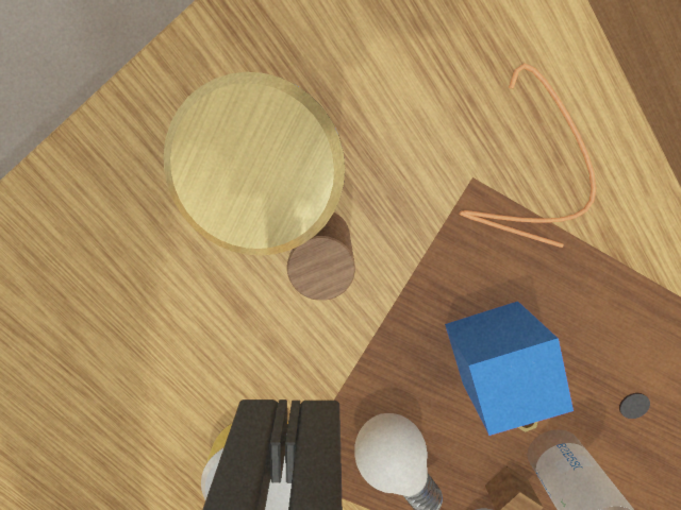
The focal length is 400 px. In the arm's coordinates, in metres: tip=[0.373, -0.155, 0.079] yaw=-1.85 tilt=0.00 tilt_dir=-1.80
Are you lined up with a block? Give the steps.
Block: at (510, 367)
Spot straight below the gripper: (310, 275)
Gap right in the picture ≈ 0.121 m
Gap up in the picture ≈ -0.064 m
Picture right, in the arm's axes = (cos(yaw), sin(yaw)) = (cos(-1.85), sin(-1.85)) = (-0.276, -0.961)
Picture up, in the arm's axes = (-sin(yaw), cos(yaw)) = (0.961, -0.276)
Move = gap right × picture right + gap up × picture up = 0.121 × (-0.276, -0.961) + (-0.064) × (0.961, -0.276) = (-0.095, -0.099) m
Target = tip + move = (0.373, -0.155) + (-0.095, -0.099) = (0.278, -0.254) m
Distance to move = √((-0.095)² + (-0.099)²) = 0.137 m
Lined up (within 0.02 m)? 0.137 ≥ 0.02, so no
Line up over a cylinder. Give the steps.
Cylinder: at (324, 262)
Spot straight below the gripper: (310, 275)
Gap right in the picture ≈ 0.007 m
Gap up in the picture ≈ 0.007 m
Picture right, in the arm's axes = (cos(yaw), sin(yaw)) = (cos(-1.85), sin(-1.85)) = (-0.276, -0.961)
Picture up, in the arm's axes = (-sin(yaw), cos(yaw)) = (0.961, -0.276)
Move = gap right × picture right + gap up × picture up = 0.007 × (-0.276, -0.961) + 0.007 × (0.961, -0.276) = (0.005, -0.009) m
Target = tip + move = (0.373, -0.155) + (0.005, -0.009) = (0.378, -0.164) m
Distance to move = √(0.005² + (-0.009)²) = 0.010 m
Lined up already (within 0.02 m)? 0.010 < 0.02, so yes
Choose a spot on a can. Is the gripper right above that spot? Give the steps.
Can: at (253, 164)
Spot straight below the gripper: (310, 275)
Gap right in the picture ≈ -0.017 m
Gap up in the picture ≈ 0.061 m
Picture right, in the arm's axes = (cos(yaw), sin(yaw)) = (cos(-1.85), sin(-1.85)) = (-0.276, -0.961)
Picture up, in the arm's axes = (-sin(yaw), cos(yaw)) = (0.961, -0.276)
Move = gap right × picture right + gap up × picture up = -0.017 × (-0.276, -0.961) + 0.061 × (0.961, -0.276) = (0.063, 0.000) m
Target = tip + move = (0.373, -0.155) + (0.063, 0.000) = (0.436, -0.155) m
Distance to move = √(0.063² + 0.000²) = 0.063 m
Lined up (within 0.02 m)? 0.063 ≥ 0.02, so no
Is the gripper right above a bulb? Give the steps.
Bulb: at (397, 460)
Spot straight below the gripper: (310, 275)
Gap right in the picture ≈ 0.058 m
Gap up in the picture ≈ -0.140 m
Picture right, in the arm's axes = (cos(yaw), sin(yaw)) = (cos(-1.85), sin(-1.85)) = (-0.276, -0.961)
Picture up, in the arm's axes = (-sin(yaw), cos(yaw)) = (0.961, -0.276)
Move = gap right × picture right + gap up × picture up = 0.058 × (-0.276, -0.961) + (-0.140) × (0.961, -0.276) = (-0.151, -0.017) m
Target = tip + move = (0.373, -0.155) + (-0.151, -0.017) = (0.222, -0.172) m
Distance to move = √((-0.151)² + (-0.017)²) = 0.152 m
Lined up (within 0.02 m)? 0.152 ≥ 0.02, so no
